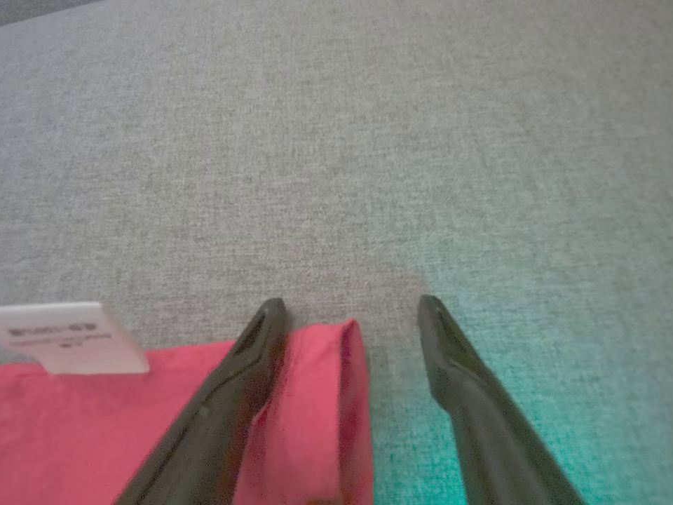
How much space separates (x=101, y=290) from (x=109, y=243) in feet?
0.055

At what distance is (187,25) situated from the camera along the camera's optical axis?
0.581 feet

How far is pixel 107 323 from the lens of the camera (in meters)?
0.075

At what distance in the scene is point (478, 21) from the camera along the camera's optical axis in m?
0.160

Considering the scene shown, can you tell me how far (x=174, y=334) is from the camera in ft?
0.333

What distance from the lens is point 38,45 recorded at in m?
0.185

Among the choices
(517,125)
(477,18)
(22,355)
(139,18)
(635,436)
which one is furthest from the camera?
(139,18)

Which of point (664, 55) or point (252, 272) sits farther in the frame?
point (664, 55)

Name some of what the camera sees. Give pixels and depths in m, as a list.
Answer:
- white tag (62, 337): 0.078 m

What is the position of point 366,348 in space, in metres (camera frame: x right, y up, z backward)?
(0.009, -0.027, -0.096)

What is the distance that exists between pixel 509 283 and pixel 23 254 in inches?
6.30

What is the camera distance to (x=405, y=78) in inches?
5.64

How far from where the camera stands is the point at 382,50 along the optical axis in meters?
0.153

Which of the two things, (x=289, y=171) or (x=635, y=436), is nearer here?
(x=635, y=436)

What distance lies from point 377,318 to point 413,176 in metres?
0.052

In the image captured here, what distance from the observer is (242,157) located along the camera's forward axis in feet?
0.424

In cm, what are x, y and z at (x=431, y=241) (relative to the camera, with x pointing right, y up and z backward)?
(3.0, 0.3, -10.9)
